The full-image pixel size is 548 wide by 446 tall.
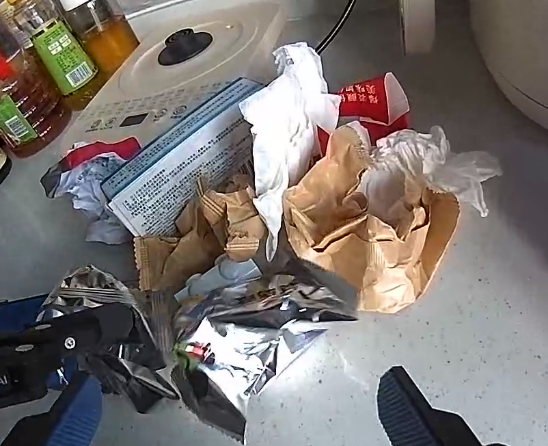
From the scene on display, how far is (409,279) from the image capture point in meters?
0.18

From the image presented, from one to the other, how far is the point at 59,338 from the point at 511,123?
28.3 cm

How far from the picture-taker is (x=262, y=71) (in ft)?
1.07

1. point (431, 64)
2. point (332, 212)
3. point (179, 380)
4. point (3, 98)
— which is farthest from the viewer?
point (3, 98)

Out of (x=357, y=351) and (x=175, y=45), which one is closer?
(x=357, y=351)

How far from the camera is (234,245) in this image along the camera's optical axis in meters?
0.17

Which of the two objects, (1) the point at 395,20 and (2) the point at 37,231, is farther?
(1) the point at 395,20

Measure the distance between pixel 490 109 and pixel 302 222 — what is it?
16.9cm

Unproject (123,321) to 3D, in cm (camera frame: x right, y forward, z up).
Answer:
(-7.1, 18.6, -4.6)

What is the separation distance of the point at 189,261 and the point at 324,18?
31.5 cm

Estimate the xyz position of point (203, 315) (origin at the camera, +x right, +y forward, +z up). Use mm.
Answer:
(-29, 172, -39)

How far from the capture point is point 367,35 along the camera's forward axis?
35.3 centimetres

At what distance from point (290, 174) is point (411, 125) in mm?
119

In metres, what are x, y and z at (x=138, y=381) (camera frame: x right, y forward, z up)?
(-0.065, 0.186, -0.076)

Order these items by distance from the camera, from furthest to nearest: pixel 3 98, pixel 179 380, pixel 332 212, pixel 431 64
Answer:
pixel 3 98 → pixel 431 64 → pixel 332 212 → pixel 179 380

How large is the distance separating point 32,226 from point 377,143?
0.28m

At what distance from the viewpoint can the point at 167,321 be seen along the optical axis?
197 mm

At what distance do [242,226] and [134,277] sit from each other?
10.7cm

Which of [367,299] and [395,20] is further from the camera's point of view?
[395,20]

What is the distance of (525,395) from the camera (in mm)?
144

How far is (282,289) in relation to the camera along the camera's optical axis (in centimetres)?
17.5

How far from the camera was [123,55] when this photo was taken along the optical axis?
1.395 feet

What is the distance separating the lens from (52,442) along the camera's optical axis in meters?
0.07
